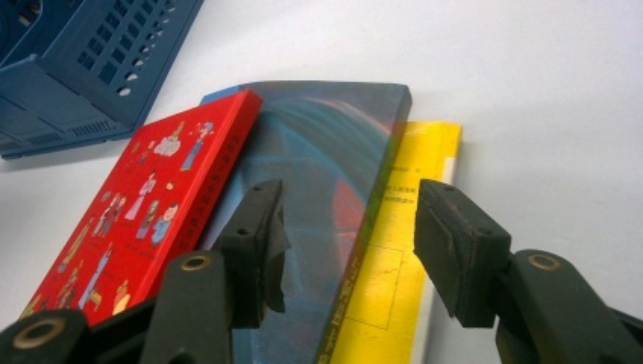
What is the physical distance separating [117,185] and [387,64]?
21.6 cm

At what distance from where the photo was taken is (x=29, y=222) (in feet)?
1.042

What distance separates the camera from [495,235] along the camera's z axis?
2.65 inches

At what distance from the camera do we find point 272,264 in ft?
0.255

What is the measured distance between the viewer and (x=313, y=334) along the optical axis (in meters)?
0.127

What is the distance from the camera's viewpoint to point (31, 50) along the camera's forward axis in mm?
312

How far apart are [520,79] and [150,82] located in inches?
12.68

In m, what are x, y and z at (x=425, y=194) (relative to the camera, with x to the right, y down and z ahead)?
(0.029, 0.003, 0.091)

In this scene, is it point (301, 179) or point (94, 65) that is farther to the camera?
point (94, 65)

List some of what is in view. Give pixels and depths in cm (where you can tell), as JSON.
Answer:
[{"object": "yellow book", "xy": [410, 199]}, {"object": "dark book", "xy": [326, 152], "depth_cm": 16.5}]

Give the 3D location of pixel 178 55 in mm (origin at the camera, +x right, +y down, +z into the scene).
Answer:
(-157, -139, 360)

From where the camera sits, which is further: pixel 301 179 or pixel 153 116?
pixel 153 116

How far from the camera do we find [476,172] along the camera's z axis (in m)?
0.165

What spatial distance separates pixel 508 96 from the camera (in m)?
0.178

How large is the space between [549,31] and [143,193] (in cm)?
26.0

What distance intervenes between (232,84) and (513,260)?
272mm

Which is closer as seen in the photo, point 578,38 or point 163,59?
point 578,38

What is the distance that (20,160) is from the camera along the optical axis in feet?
1.304
